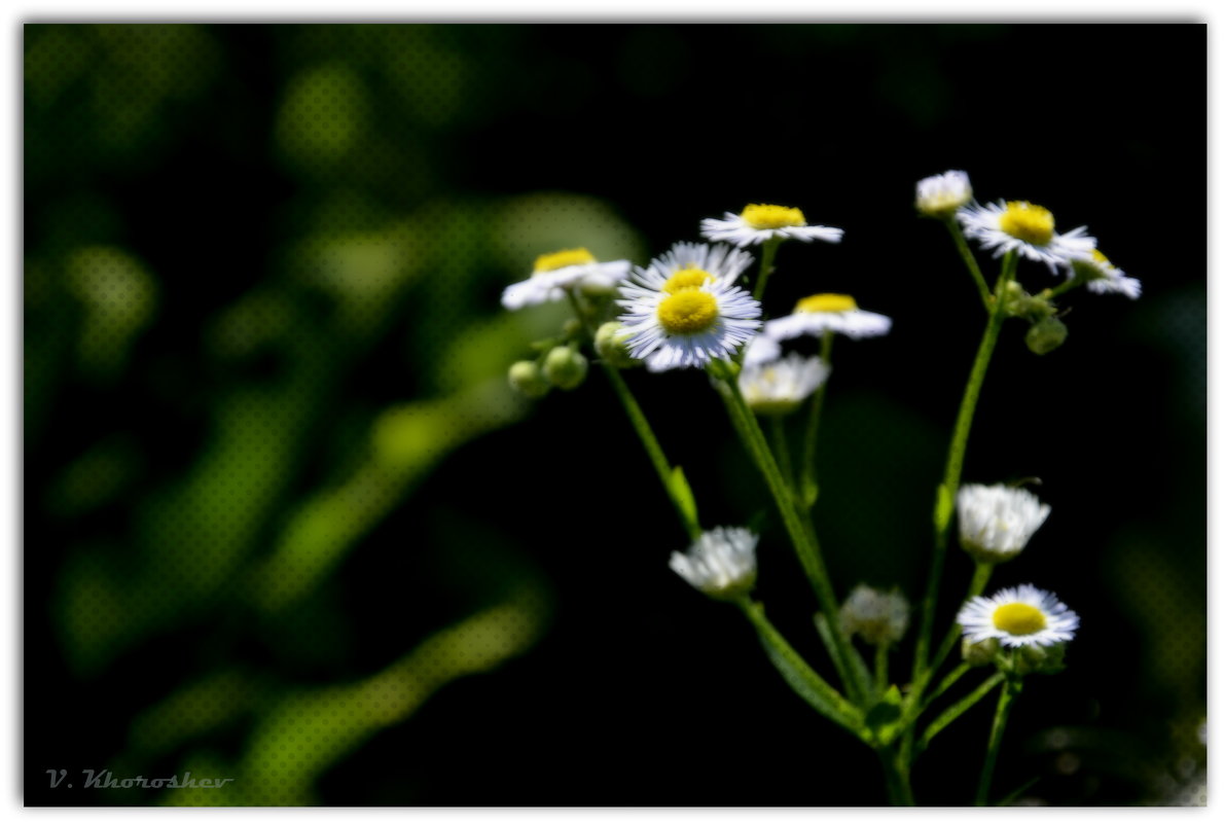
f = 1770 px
[request] So which is larger, the white daisy flower at (765, 225) or else the green stem at (958, 461)? Use a full sentence.
[reply] When the white daisy flower at (765, 225) is compared to the green stem at (958, 461), the one with the greater longest dimension is the green stem.
[request] the small white flower bud at (998, 521) how wide
Use a full sentence.
[reply] To grasp the small white flower bud at (998, 521), the gripper must open about 1.0 cm.
